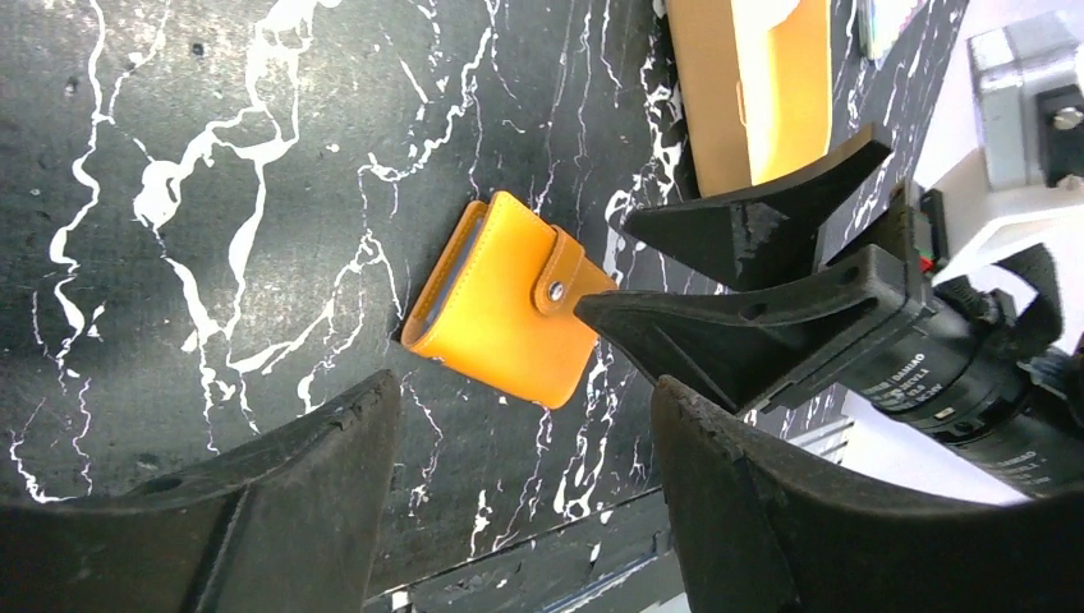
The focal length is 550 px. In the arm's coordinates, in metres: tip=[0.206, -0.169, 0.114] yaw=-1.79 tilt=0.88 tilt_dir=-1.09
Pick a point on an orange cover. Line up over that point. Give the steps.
Orange cover: pixel (495, 325)
Going straight down, the gripper lands at: (354, 290)
Error right in the image ≈ 0.054 m
Error up in the image ≈ -0.024 m
Image right, in the arm's axes = (cos(yaw), sin(yaw)) = (cos(-1.79), sin(-1.79)) = (-0.217, -0.976)
Image up, in the arm's axes = (-sin(yaw), cos(yaw)) = (0.976, -0.217)
Move = error right * image right + error up * image up = 0.054 * (-0.217, -0.976) + (-0.024) * (0.976, -0.217) = (-0.035, -0.047) m
New position = tip + move = (0.206, -0.169) + (-0.035, -0.047) = (0.171, -0.216) m
Distance to move = sqrt((-0.035)^2 + (-0.047)^2) = 0.059 m
Lined up before moving (within 0.02 m)? 0.059 >= 0.02, so no
